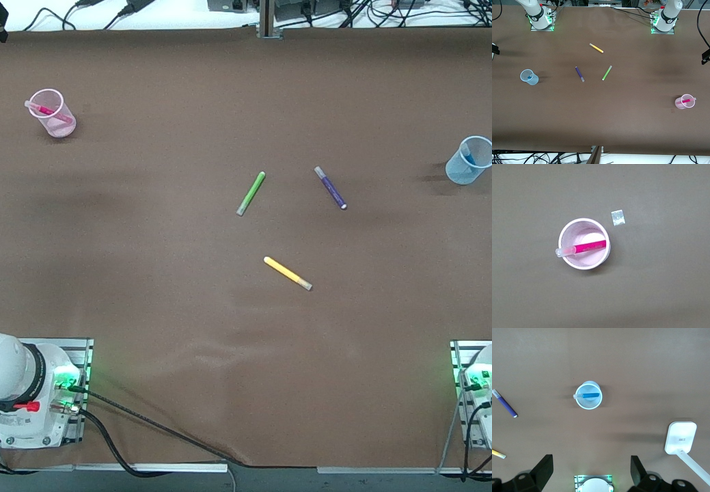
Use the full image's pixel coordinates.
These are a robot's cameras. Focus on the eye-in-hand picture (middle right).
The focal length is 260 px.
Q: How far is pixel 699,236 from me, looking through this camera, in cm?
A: It's 54.7 cm away.
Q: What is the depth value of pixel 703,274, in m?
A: Estimated at 0.542 m.
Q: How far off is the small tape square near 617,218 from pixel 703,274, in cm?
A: I get 21.6 cm.
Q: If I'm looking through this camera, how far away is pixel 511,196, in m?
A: Depth: 0.586 m.
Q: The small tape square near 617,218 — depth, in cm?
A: Depth: 56.4 cm.
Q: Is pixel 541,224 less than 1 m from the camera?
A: yep
